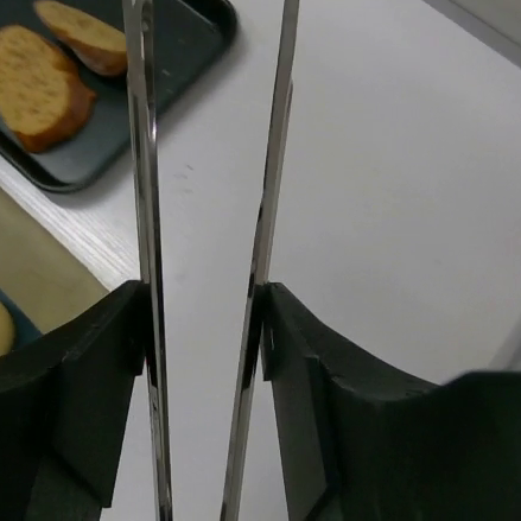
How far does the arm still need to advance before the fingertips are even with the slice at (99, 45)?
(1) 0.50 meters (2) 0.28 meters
(2) 0.28 meters
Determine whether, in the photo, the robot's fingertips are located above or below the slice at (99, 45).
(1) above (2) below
(2) below
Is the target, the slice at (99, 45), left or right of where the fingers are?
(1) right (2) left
(2) left
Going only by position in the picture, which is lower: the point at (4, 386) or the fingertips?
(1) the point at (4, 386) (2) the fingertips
(1) the point at (4, 386)
